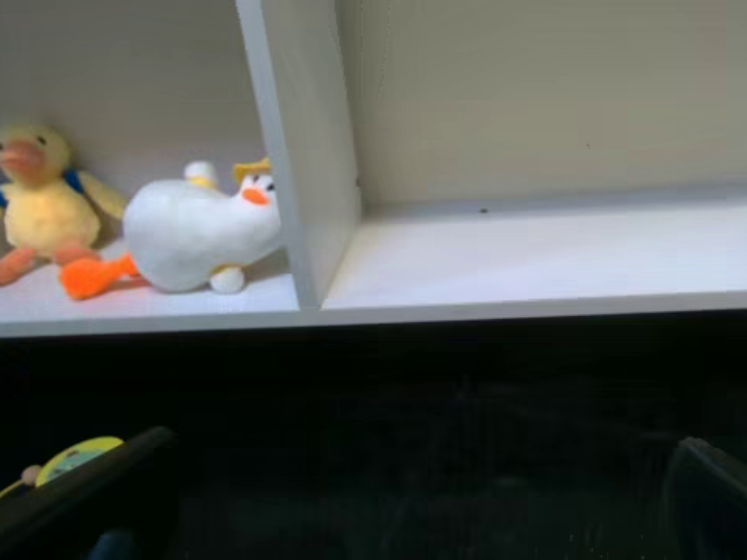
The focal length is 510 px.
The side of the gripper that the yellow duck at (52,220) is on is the left.
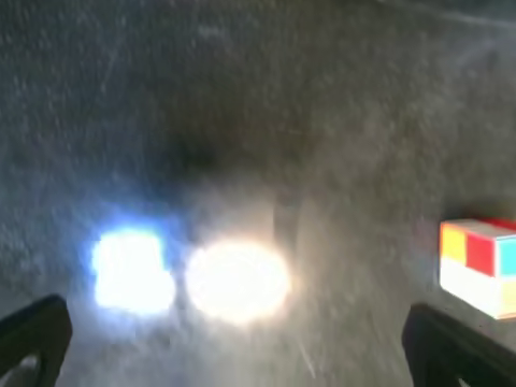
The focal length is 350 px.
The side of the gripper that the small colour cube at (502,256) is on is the right.
